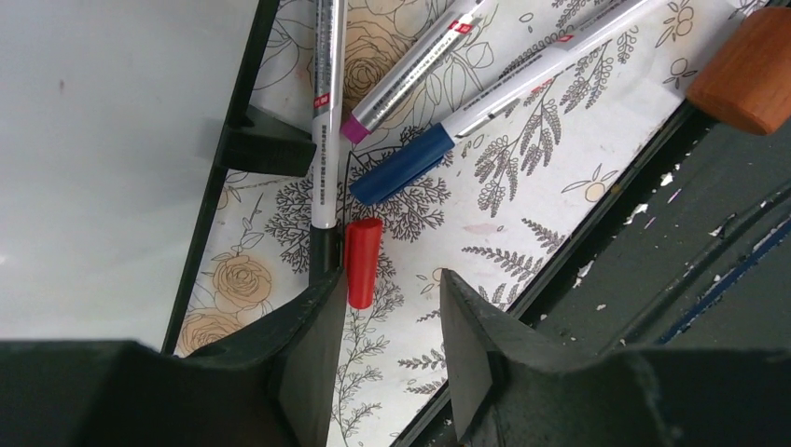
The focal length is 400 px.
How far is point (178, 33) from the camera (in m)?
0.103
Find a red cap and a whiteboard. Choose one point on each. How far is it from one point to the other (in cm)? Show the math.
Red cap: at (364, 230), depth ≈ 16.0 cm
Whiteboard: at (119, 67), depth ≈ 9.9 cm
Offset in the image plane ≈ 6.9 cm
Depth offset = 16.0 − 9.9 = 6.1 cm
Straight-line distance = √(offset in the image plane² + depth offset²) = √(6.9² + 6.1²) = 9.2 cm
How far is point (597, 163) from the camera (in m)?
0.158
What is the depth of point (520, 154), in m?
0.156
